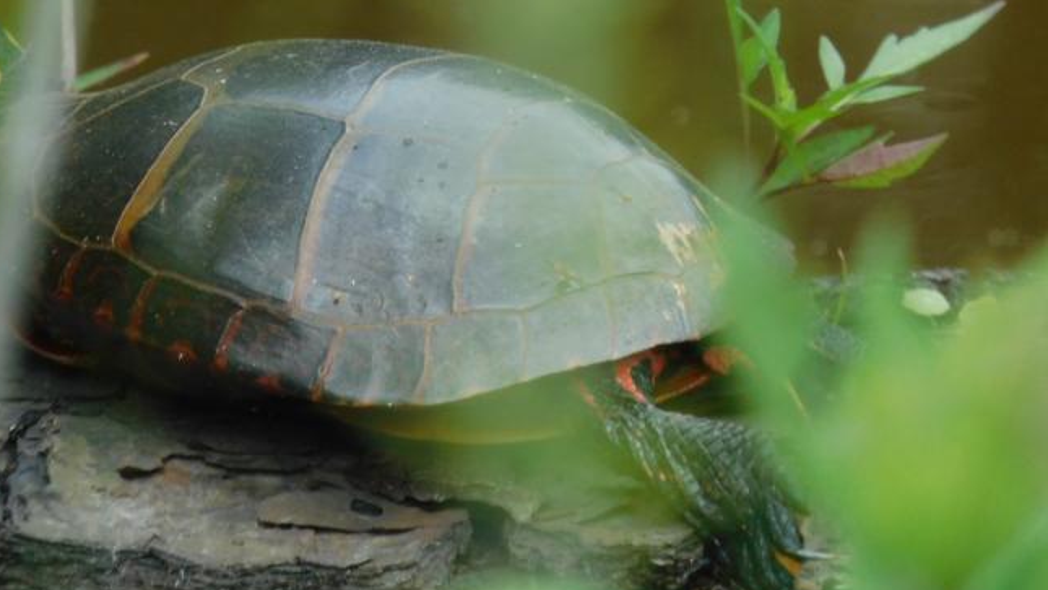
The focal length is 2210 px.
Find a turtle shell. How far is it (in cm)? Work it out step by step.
Pixel: (364, 226)
Edge pixels: (38, 216), (710, 241)
Size in pixels = √((710 − 38)² + (241 − 216)²) = 672 px
Physical size ≈ 12.3 cm
Depth = focal length × physical size ÷ size in pixels = 2210 × 12.3 ÷ 672 = 40.5 cm
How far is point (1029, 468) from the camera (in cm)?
20.3
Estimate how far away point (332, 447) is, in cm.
41.5
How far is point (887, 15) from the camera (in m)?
0.64
